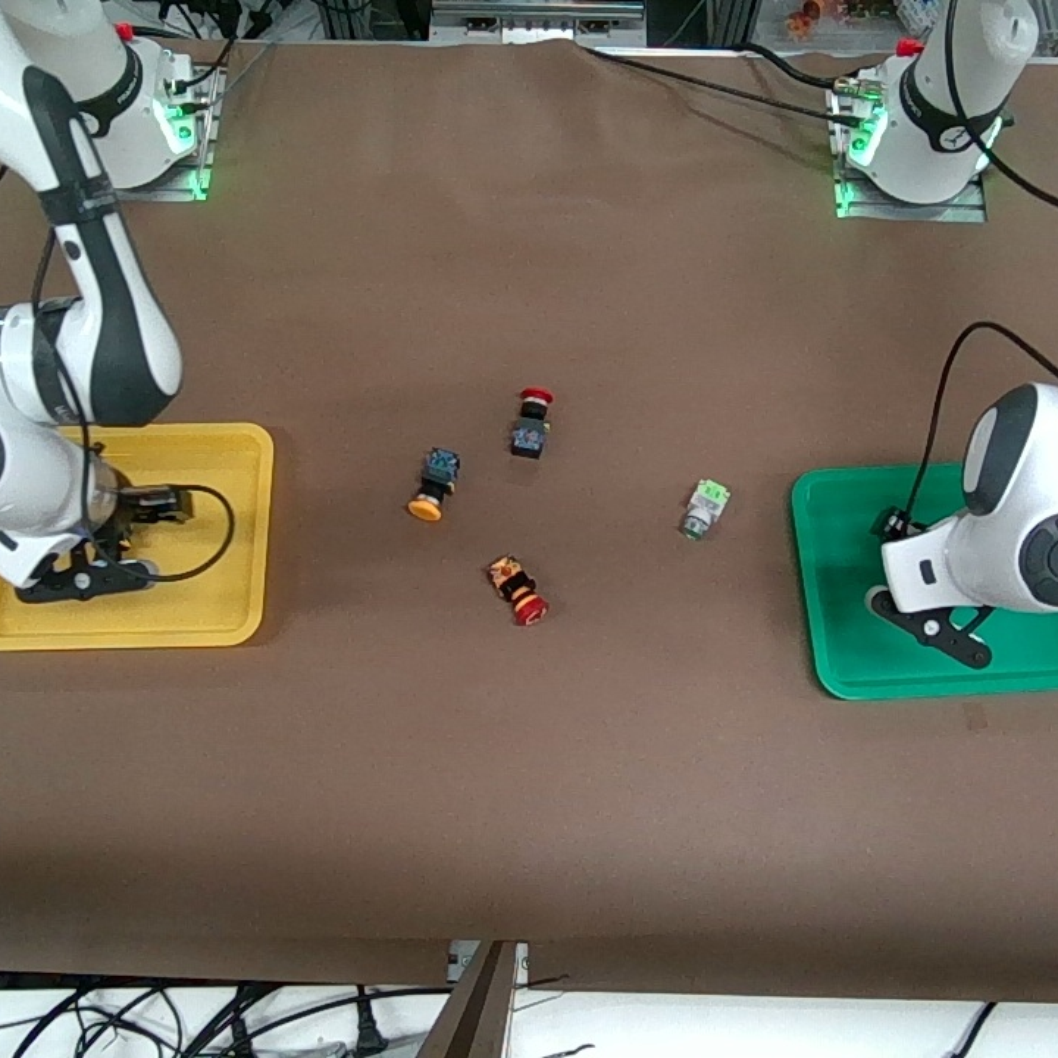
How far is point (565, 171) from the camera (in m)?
1.254
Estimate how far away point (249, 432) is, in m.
1.124
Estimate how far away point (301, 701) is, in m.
1.044
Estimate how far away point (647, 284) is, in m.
1.211
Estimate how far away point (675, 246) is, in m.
1.230
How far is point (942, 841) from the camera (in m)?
0.997
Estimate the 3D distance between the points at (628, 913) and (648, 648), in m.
0.275
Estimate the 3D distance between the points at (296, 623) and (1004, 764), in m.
0.783
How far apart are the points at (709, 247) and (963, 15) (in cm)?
36.1
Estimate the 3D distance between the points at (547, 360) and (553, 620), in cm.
32.9
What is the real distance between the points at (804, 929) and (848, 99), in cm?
104.3
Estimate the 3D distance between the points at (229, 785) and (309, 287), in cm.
60.7
